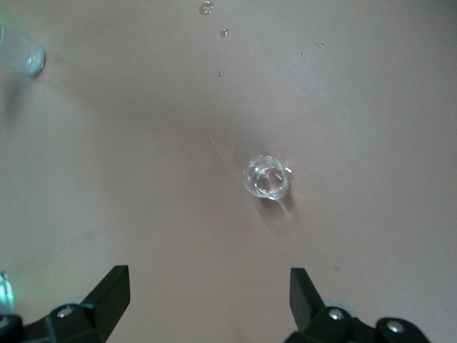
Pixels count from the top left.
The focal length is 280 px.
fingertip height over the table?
20.6 cm

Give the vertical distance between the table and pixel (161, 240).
0.0 cm

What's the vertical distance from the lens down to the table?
36.3 cm

